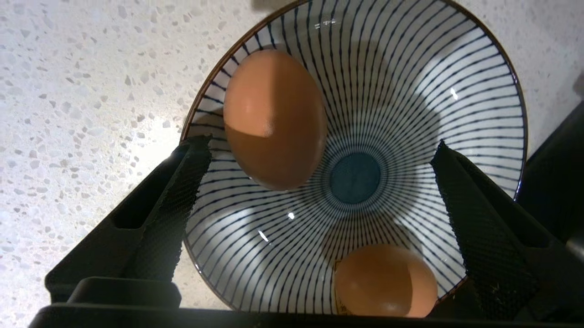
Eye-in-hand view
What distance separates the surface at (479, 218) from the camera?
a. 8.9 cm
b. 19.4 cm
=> a
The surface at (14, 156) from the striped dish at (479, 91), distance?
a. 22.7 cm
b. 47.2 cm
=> a
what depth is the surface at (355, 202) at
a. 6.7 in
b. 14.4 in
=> a
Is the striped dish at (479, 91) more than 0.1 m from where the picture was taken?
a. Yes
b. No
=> a
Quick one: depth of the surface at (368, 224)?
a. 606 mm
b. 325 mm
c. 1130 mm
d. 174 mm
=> d
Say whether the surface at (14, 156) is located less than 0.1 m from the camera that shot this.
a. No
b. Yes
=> a
